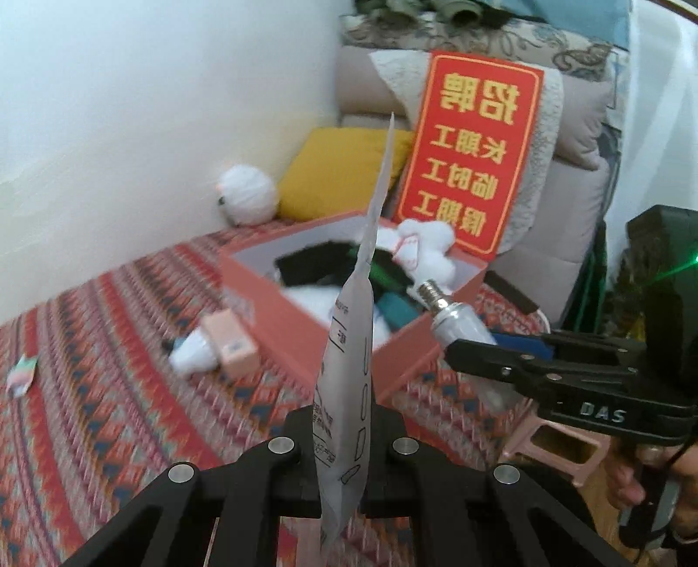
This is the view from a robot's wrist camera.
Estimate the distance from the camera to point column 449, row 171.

I'd estimate 0.758 m.

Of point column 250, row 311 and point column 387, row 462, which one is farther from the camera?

That's point column 250, row 311.

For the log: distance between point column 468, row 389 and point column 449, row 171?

Best guess: 0.557 m.

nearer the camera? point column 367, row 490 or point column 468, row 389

Point column 367, row 490 is nearer the lens.

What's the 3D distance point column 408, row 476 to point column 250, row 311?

Somewhere around 0.419 m.

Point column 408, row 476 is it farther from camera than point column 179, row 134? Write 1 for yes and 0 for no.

0

